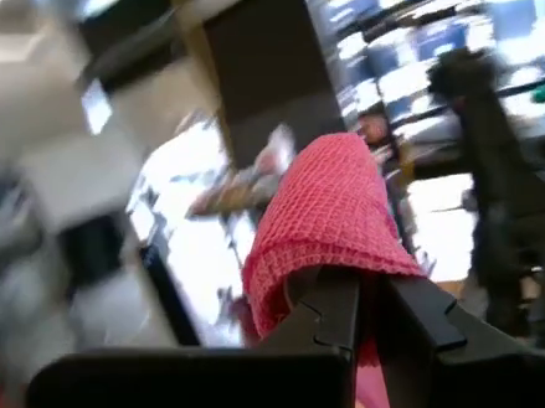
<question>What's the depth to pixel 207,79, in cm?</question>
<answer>Roughly 387.1 centimetres from the viewpoint.</answer>
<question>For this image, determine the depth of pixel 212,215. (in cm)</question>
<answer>Looks like 274.5 centimetres.</answer>
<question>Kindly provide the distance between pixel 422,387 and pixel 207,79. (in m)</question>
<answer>Around 4.043 metres.</answer>
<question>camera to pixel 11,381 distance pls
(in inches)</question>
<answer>Roughly 123.2 inches.</answer>
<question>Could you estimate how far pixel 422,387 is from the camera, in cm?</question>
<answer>6.0 centimetres, roughly.</answer>
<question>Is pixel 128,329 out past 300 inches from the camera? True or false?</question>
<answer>false</answer>
